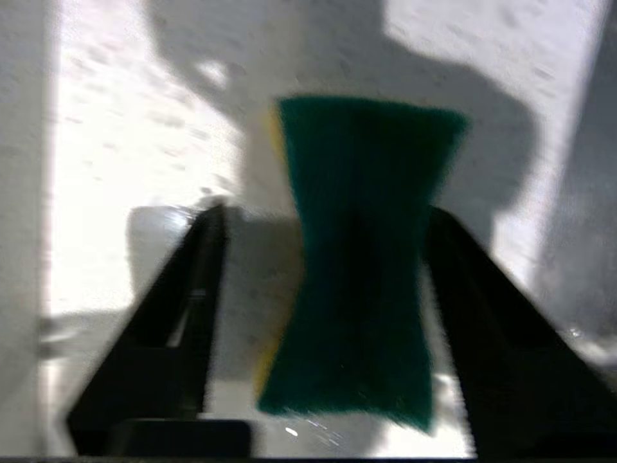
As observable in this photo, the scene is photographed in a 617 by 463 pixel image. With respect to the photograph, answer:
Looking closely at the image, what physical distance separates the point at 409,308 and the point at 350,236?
0.072 feet

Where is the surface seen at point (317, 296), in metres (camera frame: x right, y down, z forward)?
(0.002, 0.016, 0.103)

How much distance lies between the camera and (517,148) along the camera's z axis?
0.125m

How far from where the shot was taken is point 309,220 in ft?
0.334

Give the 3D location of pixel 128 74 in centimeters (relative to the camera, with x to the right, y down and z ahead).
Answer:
(-4.8, -4.2, 10.9)

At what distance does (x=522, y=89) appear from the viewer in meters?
0.120

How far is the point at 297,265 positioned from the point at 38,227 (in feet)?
0.244

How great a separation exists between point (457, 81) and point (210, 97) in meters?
0.068

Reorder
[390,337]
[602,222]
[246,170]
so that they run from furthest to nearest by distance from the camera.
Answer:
1. [602,222]
2. [246,170]
3. [390,337]

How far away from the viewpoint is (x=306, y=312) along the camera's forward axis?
10.0cm

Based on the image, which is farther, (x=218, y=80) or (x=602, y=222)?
(x=602, y=222)

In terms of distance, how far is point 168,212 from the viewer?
0.381 feet

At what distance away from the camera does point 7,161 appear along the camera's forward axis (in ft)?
0.347

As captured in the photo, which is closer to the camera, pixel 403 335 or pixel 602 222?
pixel 403 335

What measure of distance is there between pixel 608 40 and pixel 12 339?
1.420 ft

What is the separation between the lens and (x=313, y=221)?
0.102 meters

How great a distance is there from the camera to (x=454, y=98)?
0.390 ft
